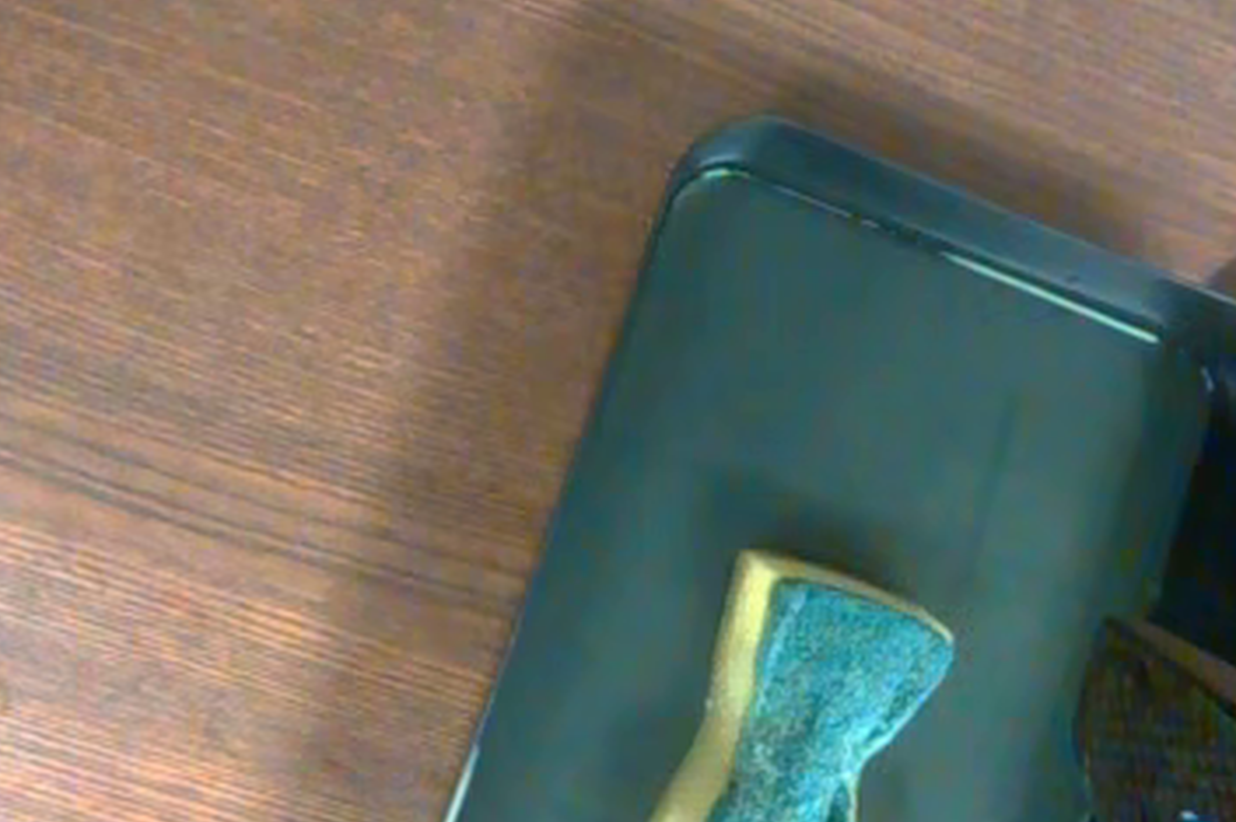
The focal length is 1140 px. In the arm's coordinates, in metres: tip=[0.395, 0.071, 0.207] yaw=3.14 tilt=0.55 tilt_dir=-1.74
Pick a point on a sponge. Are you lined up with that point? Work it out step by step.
Sponge: pixel (796, 774)
Spot straight below the gripper: (443, 477)
Gap right in the image ≈ 0.090 m
Gap up in the image ≈ -0.073 m
Image right, in the arm's axes = (cos(yaw), sin(yaw)) = (cos(3.14), sin(3.14)) = (-1.000, 0.002)
Image up, in the arm's axes = (-sin(yaw), cos(yaw)) = (-0.002, -1.000)
Move = gap right * image right + gap up * image up = 0.090 * (-1.000, 0.002) + (-0.073) * (-0.002, -1.000) = (-0.090, 0.073) m
Target = tip + move = (0.395, 0.071) + (-0.090, 0.073) = (0.305, 0.144) m
Length of the move = sqrt((-0.090)^2 + 0.073^2) = 0.116 m
Lined up (within 0.02 m)? 0.116 >= 0.02, so no
